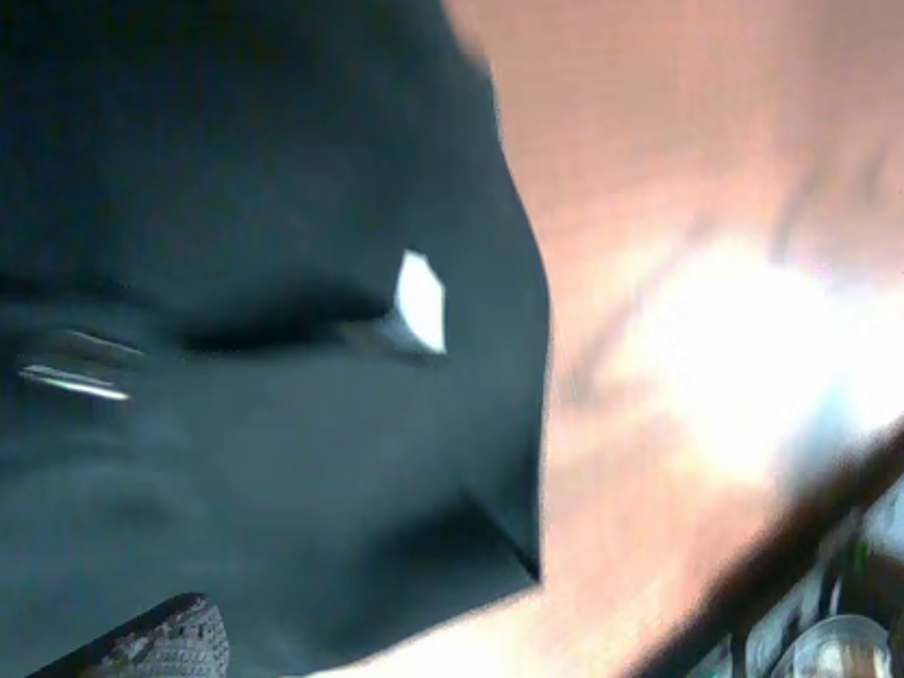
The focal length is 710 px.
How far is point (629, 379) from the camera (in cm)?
28.8
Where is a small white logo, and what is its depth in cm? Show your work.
Pixel: (418, 300)
Opposite edges: (412, 250), (412, 350)
Size in the image = 350 − 250 = 100 px
Physical size ≈ 3.0 cm
Depth = focal length × physical size / size in the image = 710 × 3.0 / 100 = 21.3 cm
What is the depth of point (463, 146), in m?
0.211
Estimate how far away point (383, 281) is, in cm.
20.3
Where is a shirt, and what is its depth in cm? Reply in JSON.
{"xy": [185, 311], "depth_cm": 17.0}
